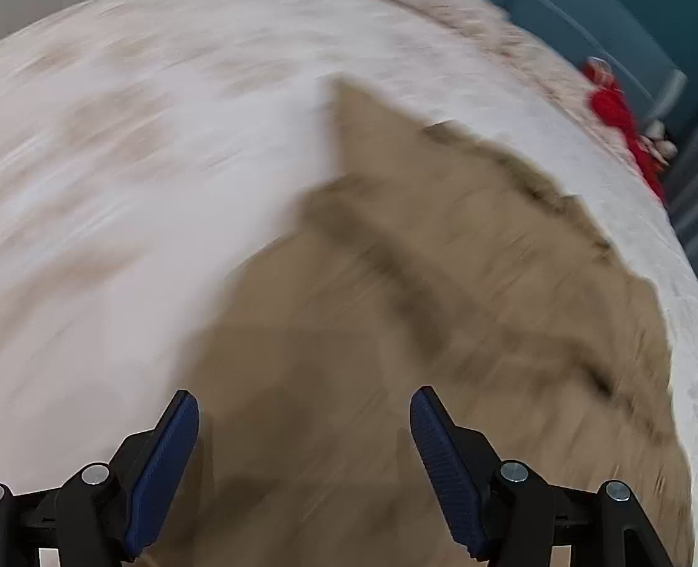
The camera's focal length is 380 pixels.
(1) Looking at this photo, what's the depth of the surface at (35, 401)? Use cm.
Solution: 11.3cm
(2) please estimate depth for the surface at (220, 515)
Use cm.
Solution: 11.9cm
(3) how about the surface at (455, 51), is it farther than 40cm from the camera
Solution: yes
